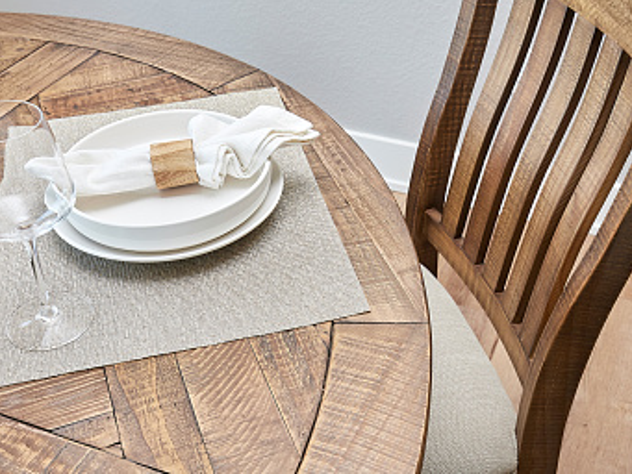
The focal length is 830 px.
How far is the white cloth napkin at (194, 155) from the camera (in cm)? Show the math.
Endpoints: (56, 184), (303, 118)
True span ≈ 28.1 cm
Span in pixels = √((303 − 56)² + (184 − 118)²) = 256 px
Depth = focal length × true span ÷ span in pixels = 830 × 28.1 ÷ 256 = 91.1 cm
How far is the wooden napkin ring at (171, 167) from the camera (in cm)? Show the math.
Endpoints: (169, 141), (177, 188)
True span ≈ 5.3 cm
Span in pixels = √((177 − 169)² + (188 − 141)²) = 48 px
Depth = focal length × true span ÷ span in pixels = 830 × 5.3 ÷ 48 = 91.6 cm
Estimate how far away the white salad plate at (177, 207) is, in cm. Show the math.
Endpoints: (77, 198), (265, 198)
True span ≈ 20.0 cm
Span in pixels = 265 − 77 = 188 px
Depth = focal length × true span ÷ span in pixels = 830 × 20.0 ÷ 188 = 88.3 cm
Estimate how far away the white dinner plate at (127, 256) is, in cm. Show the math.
Endpoints: (63, 242), (284, 183)
True span ≈ 23.7 cm
Span in pixels = √((284 − 63)² + (242 − 183)²) = 229 px
Depth = focal length × true span ÷ span in pixels = 830 × 23.7 ÷ 229 = 85.9 cm
